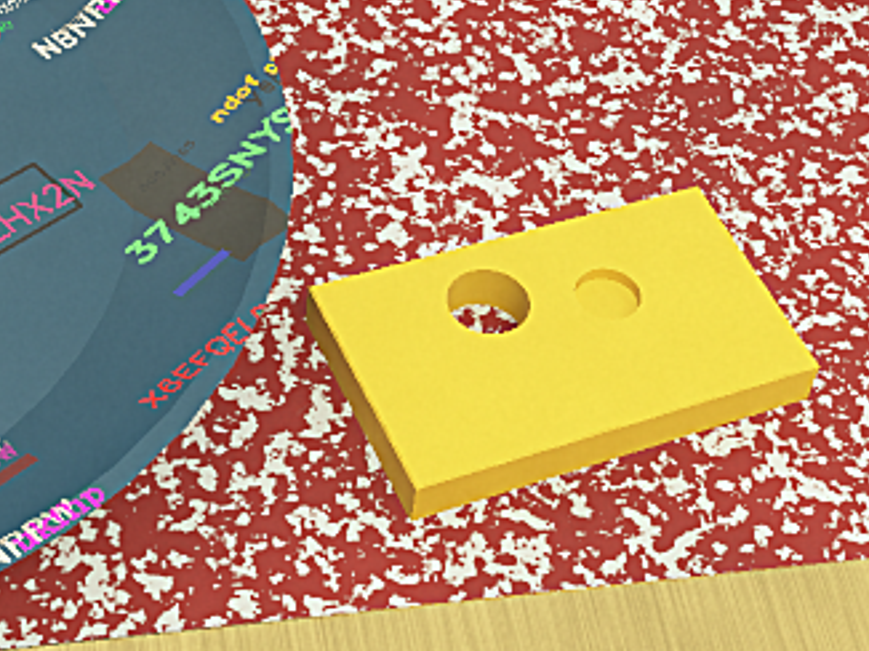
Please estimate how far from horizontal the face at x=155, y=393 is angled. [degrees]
roughly 30 deg
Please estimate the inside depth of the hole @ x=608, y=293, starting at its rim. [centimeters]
roughly 0.3 cm
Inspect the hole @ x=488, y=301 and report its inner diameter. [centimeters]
roughly 1.7 cm
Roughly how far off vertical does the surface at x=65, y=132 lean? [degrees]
roughly 90 deg
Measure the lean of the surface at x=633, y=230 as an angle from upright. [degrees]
roughly 90 deg
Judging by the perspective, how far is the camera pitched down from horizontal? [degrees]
roughly 49 deg
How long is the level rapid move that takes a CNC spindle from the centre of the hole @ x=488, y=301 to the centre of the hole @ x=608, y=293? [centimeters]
roughly 2.5 cm
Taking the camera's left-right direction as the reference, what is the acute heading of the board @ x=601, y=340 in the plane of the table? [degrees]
roughly 24 deg
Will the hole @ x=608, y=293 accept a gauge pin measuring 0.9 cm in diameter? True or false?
true
